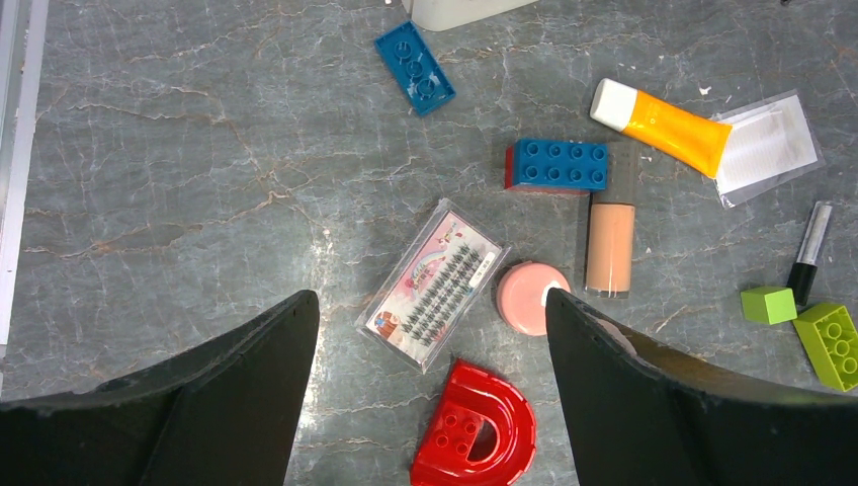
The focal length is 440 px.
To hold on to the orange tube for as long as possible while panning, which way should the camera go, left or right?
right
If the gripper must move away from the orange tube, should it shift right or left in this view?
left
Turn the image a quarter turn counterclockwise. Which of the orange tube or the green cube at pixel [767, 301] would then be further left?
the orange tube
